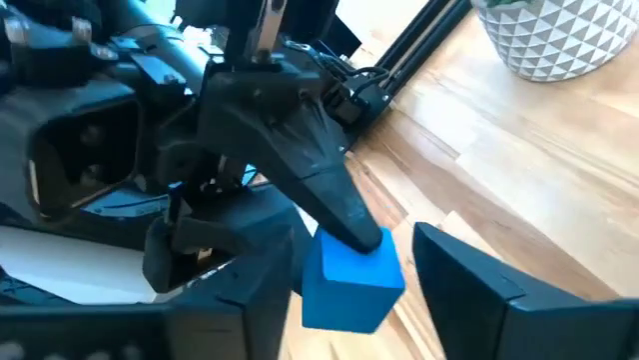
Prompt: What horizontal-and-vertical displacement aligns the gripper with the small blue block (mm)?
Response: 1 left, then 12 down

